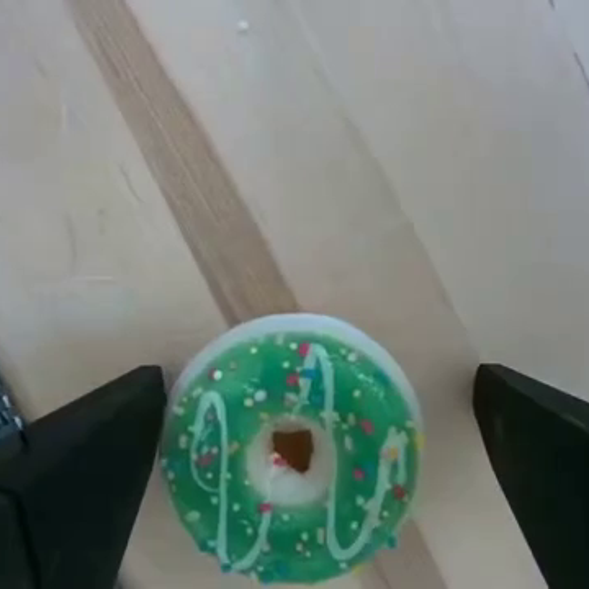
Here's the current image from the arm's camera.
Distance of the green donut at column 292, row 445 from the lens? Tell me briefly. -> I'd estimate 9.5 cm.
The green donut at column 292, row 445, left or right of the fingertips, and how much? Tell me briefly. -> That's 0.7 cm left.
